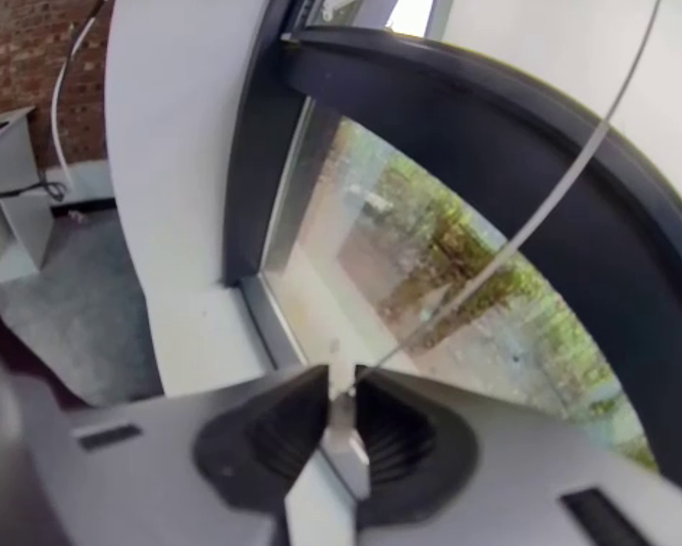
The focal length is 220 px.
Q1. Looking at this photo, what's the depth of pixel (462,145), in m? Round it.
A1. Depth: 0.13 m.

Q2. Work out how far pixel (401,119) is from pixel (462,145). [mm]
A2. 63 mm or so.

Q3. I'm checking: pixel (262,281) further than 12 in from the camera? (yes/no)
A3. Yes

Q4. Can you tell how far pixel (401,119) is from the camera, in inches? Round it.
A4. Estimated at 6 in.

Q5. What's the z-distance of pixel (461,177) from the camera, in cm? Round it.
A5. Its depth is about 14 cm.

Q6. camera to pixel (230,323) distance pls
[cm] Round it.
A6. 63 cm.

